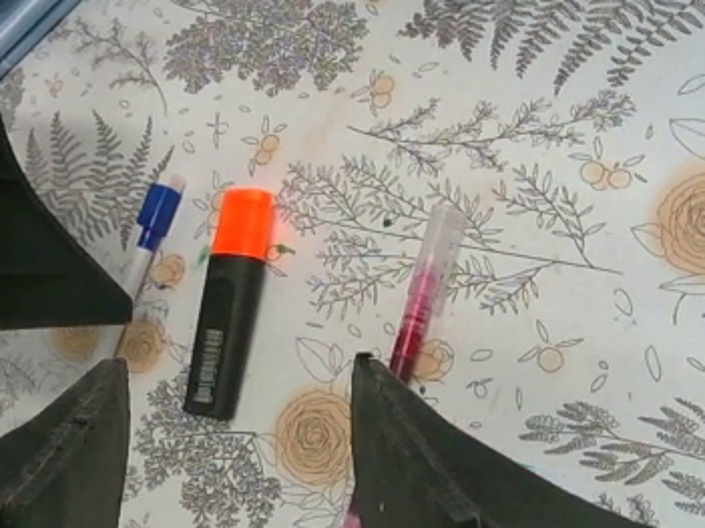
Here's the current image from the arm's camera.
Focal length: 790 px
Distance from camera to point (310, 199): does it exceed 26 cm? True or false?

true

How far from the camera would you say point (209, 320) is? Use cm. Use a full sentence.

The photo places point (209, 320) at a depth of 34.9 cm.

How far off is point (63, 480) from whoever took this picture? Use cm. Use a full sentence.

From the viewpoint of this photo, point (63, 480) is 9.1 cm away.

Depth reading at point (485, 49)? Use cm. Use a full sentence.

From the lens, point (485, 49) is about 36.1 cm away.

If I'm looking through this camera, how far away is point (665, 424)? Use cm. Use a full sentence.

From the lens, point (665, 424) is about 28.6 cm away.

How far is point (485, 302) from where the picture was taken? Use cm. Use a full sentence.

The depth at point (485, 302) is 32.2 cm.

